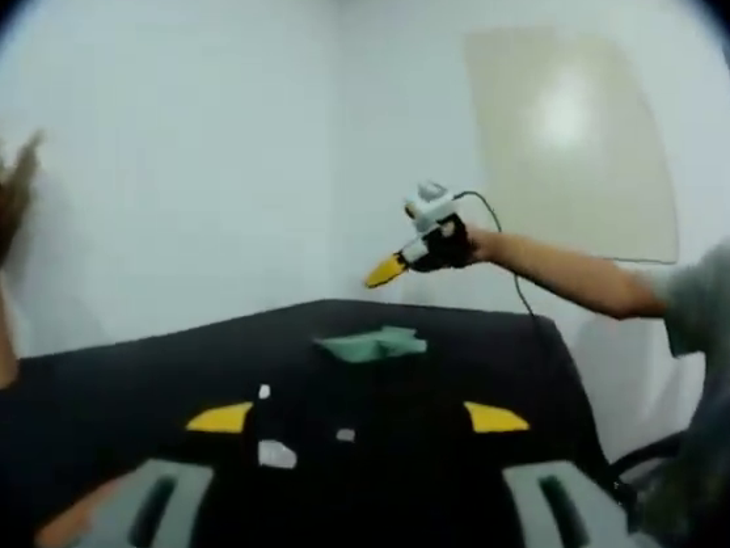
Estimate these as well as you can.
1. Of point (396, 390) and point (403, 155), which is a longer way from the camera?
point (403, 155)
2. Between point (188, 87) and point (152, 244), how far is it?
approximately 375 millimeters
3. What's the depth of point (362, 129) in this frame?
approximately 831 millimeters
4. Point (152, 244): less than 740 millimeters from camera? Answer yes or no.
yes
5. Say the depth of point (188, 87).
approximately 426 millimeters
